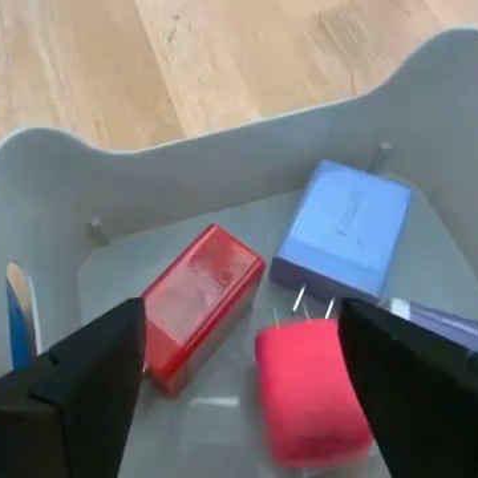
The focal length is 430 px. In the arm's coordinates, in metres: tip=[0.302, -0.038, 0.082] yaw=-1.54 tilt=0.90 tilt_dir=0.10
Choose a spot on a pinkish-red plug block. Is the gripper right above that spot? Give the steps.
Pinkish-red plug block: pixel (306, 391)
Spot straight below the gripper: (239, 384)
Gap right in the picture ≈ 0.021 m
Gap up in the picture ≈ -0.011 m
Picture right, in the arm's axes = (cos(yaw), sin(yaw)) = (cos(-1.54), sin(-1.54)) = (0.031, -1.000)
Picture up, in the arm's axes = (-sin(yaw), cos(yaw)) = (1.000, 0.031)
Move = gap right × picture right + gap up × picture up = 0.021 × (0.031, -1.000) + (-0.011) × (1.000, 0.031) = (-0.010, -0.021) m
New position = tip + move = (0.302, -0.038) + (-0.010, -0.021) = (0.292, -0.059) m
Length of the move = √((-0.010)² + (-0.021)²) = 0.023 m
Lined up (within 0.02 m)? 0.023 ≥ 0.02, so no
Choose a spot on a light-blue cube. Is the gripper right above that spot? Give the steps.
Light-blue cube: pixel (345, 233)
Spot straight below the gripper: (239, 384)
Gap right in the picture ≈ 0.046 m
Gap up in the picture ≈ 0.055 m
Picture right, in the arm's axes = (cos(yaw), sin(yaw)) = (cos(-1.54), sin(-1.54)) = (0.031, -1.000)
Picture up, in the arm's axes = (-sin(yaw), cos(yaw)) = (1.000, 0.031)
Move = gap right × picture right + gap up × picture up = 0.046 × (0.031, -1.000) + 0.055 × (1.000, 0.031) = (0.056, -0.044) m
New position = tip + move = (0.302, -0.038) + (0.056, -0.044) = (0.358, -0.082) m
Length of the move = √(0.056² + (-0.044)²) = 0.071 m
Lined up (within 0.02 m)? 0.071 ≥ 0.02, so no
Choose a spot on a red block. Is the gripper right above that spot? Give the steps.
Red block: pixel (198, 306)
Spot straight below the gripper: (239, 384)
Gap right in the picture ≈ -0.015 m
Gap up in the picture ≈ 0.016 m
Picture right, in the arm's axes = (cos(yaw), sin(yaw)) = (cos(-1.54), sin(-1.54)) = (0.031, -1.000)
Picture up, in the arm's axes = (-sin(yaw), cos(yaw)) = (1.000, 0.031)
Move = gap right × picture right + gap up × picture up = -0.015 × (0.031, -1.000) + 0.016 × (1.000, 0.031) = (0.016, 0.015) m
New position = tip + move = (0.302, -0.038) + (0.016, 0.015) = (0.318, -0.023) m
Length of the move = √(0.016² + 0.015²) = 0.022 m
Lined up (within 0.02 m)? 0.022 ≥ 0.02, so no
